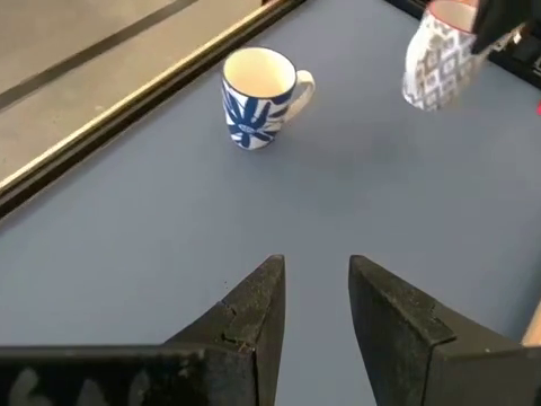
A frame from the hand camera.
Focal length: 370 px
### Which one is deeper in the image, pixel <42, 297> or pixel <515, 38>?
pixel <515, 38>

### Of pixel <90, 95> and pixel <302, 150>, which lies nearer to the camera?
pixel <302, 150>

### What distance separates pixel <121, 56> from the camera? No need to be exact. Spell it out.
one hundred seventy-five centimetres

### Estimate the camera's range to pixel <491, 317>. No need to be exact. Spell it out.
forty-one centimetres

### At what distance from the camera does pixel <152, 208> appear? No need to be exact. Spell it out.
forty-four centimetres

